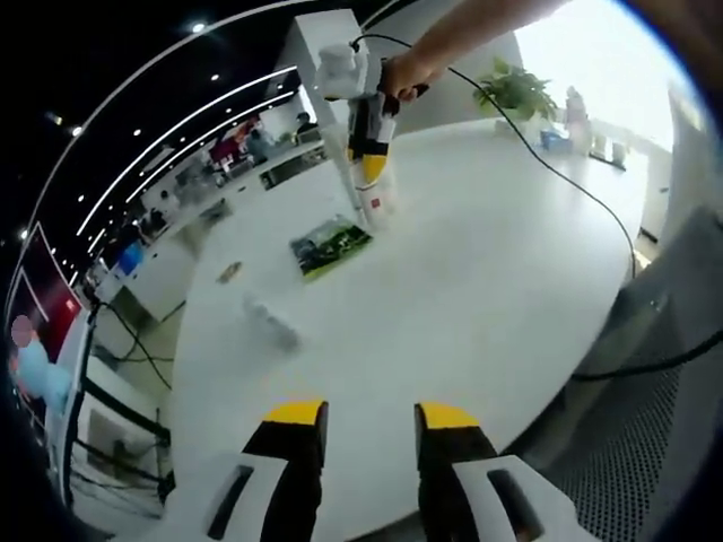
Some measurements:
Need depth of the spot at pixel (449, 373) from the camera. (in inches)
7.5
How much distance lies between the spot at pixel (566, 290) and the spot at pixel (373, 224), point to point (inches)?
11.6
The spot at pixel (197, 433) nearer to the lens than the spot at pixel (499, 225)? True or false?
True.
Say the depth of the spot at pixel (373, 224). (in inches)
14.7
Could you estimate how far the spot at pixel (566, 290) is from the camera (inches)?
7.9
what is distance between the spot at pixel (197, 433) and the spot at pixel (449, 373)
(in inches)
12.0
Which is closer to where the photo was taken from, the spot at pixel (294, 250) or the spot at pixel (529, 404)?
spot at pixel (529, 404)
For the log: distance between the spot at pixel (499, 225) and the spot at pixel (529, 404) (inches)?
10.2
